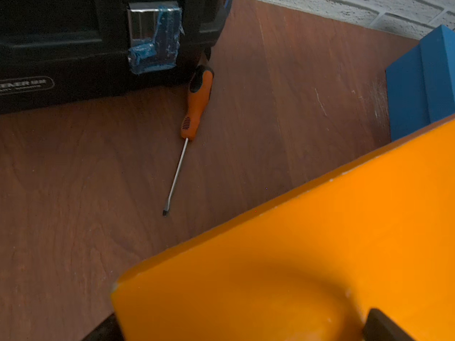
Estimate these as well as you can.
**Question:** Which way is the black toolbox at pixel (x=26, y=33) from the fingertips, left or right, and how far?
**Answer:** left: 16.0 centimetres

**Question:** Relative to the gripper's current aim, how far over and up or down is the orange-handled screwdriver?
**Answer:** left: 5.9 centimetres, up: 5.1 centimetres

**Question:** What forward distance along the tool axis separates the fingertips from the orange-handled screwdriver?
**Answer:** 27.8 centimetres

